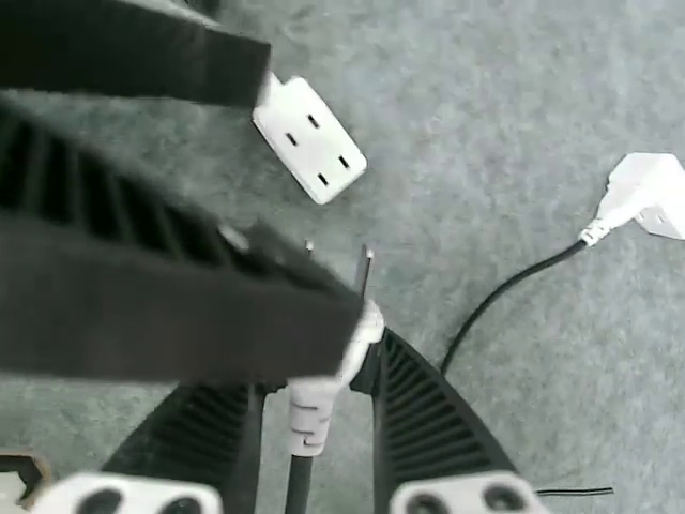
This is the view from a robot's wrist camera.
[INFO] the socket at (310,139) z distance from camera (millimeters): 209
[INFO] range to point (356,29) (millimeters): 220
[INFO] point (221,61) camera depth (millimeters): 101
[INFO] point (655,329) distance from viewpoint (millimeters): 306
[INFO] measured distance the socket at (310,139) to point (655,329) (millimeters): 250
[INFO] depth margin point (547,447) over point (532,63) (millimeters): 62
[INFO] depth separation point (87,38) to point (594,91) (millimeters): 169
